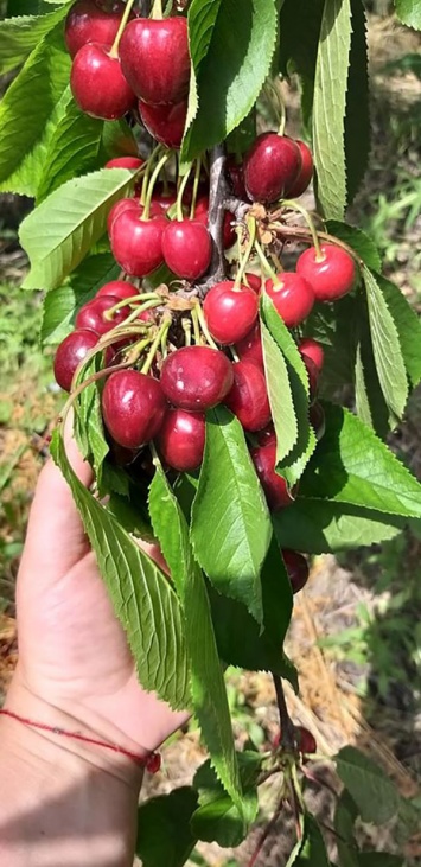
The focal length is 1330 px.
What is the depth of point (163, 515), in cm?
41.7
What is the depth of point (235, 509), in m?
0.42
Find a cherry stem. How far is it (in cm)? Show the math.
Location: (310, 224)
Opposite edges: (292, 199), (324, 257)
Apparent span = √((324 - 292)² + (257 - 199)²) = 66 px
True span ≈ 2.1 cm
Depth = focal length × true span / apparent span = 1330 × 2.1 / 66 = 42.3 cm
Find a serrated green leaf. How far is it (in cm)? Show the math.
Location: (196, 637)
Opposite edges: (157, 466), (242, 822)
Apparent span = √((242 - 157)² + (822 - 466)²) = 366 px
True span ≈ 11.2 cm
Depth = focal length × true span / apparent span = 1330 × 11.2 / 366 = 40.7 cm
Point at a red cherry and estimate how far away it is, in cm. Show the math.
Location: (157, 58)
Opposite edges: (151, 19), (163, 102)
Apparent span = √((163 - 151)² + (102 - 19)²) = 84 px
True span ≈ 2.5 cm
Depth = focal length × true span / apparent span = 1330 × 2.5 / 84 = 39.6 cm
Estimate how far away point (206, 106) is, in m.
0.40
